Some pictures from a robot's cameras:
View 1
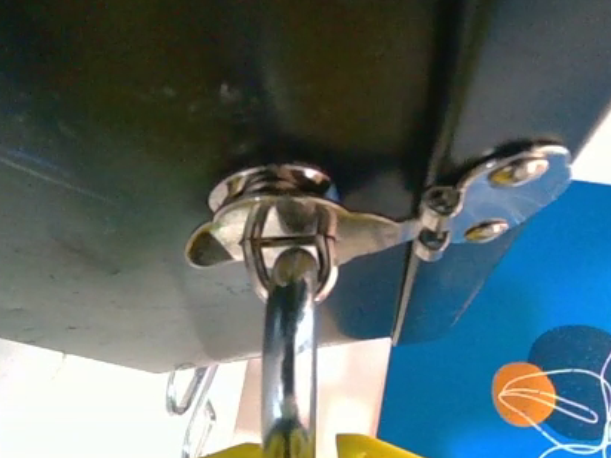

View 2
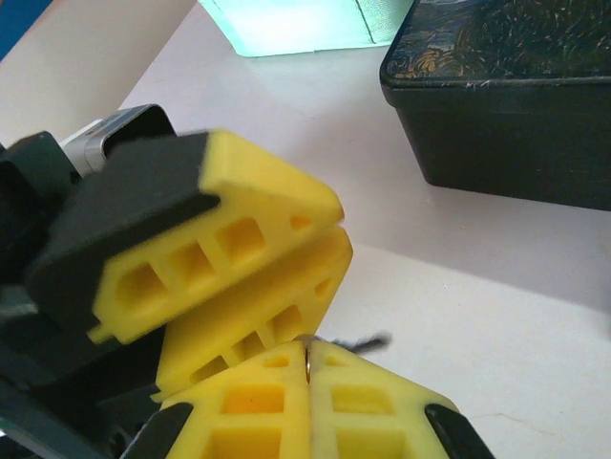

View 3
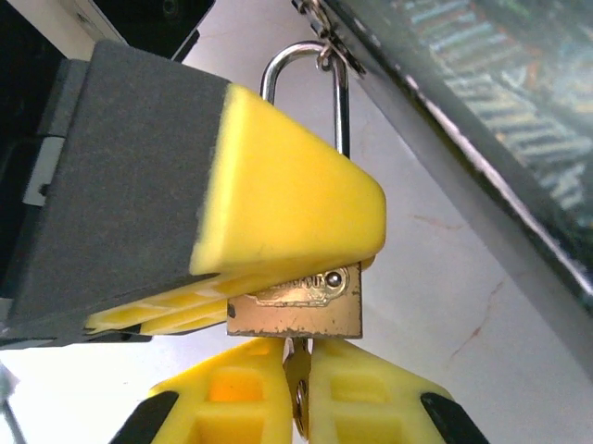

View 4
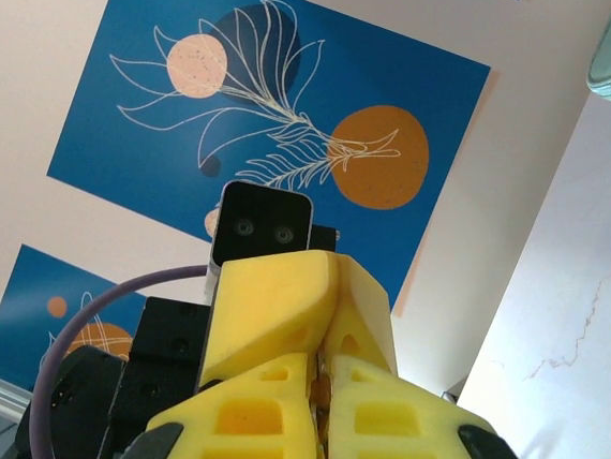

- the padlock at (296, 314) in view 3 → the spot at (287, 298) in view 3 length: 0.004 meters
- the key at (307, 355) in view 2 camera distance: 0.083 meters
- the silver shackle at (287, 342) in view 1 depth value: 0.067 meters
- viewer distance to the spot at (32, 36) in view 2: 0.498 meters
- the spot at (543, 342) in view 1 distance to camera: 0.580 meters
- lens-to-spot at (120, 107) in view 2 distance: 0.551 meters
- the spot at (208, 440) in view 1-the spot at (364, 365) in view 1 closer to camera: the spot at (208, 440) in view 1
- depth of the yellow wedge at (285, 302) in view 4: 0.093 meters
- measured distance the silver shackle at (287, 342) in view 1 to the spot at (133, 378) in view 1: 0.246 meters
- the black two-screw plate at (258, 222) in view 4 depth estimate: 0.187 meters
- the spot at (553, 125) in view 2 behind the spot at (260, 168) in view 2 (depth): 0.060 meters
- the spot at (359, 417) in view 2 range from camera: 0.061 meters
